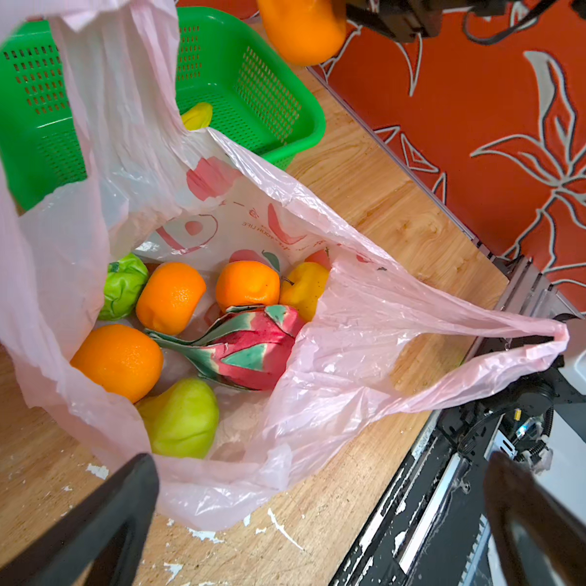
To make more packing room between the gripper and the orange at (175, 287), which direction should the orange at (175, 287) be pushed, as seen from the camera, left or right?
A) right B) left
B
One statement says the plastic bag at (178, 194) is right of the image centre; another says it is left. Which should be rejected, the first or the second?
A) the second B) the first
B
